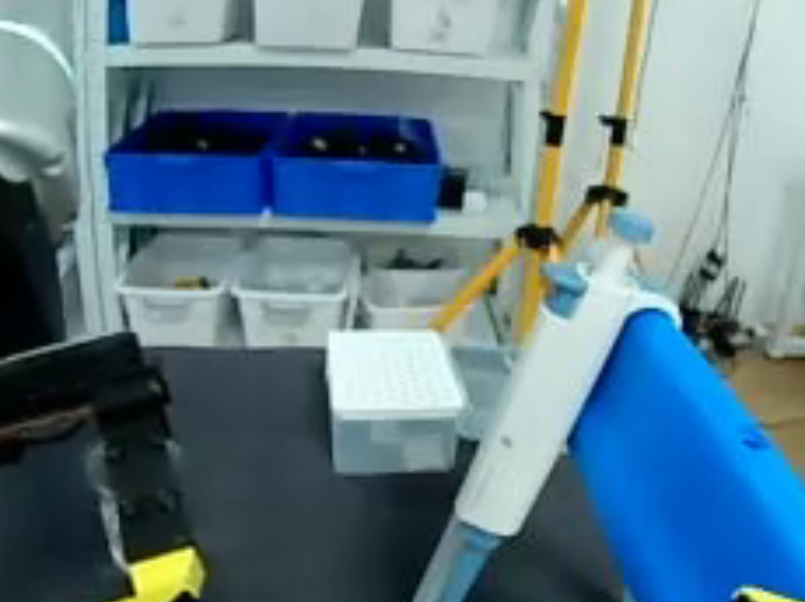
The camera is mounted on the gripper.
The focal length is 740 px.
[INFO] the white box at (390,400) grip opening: 11.0cm
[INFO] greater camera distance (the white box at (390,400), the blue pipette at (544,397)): The white box
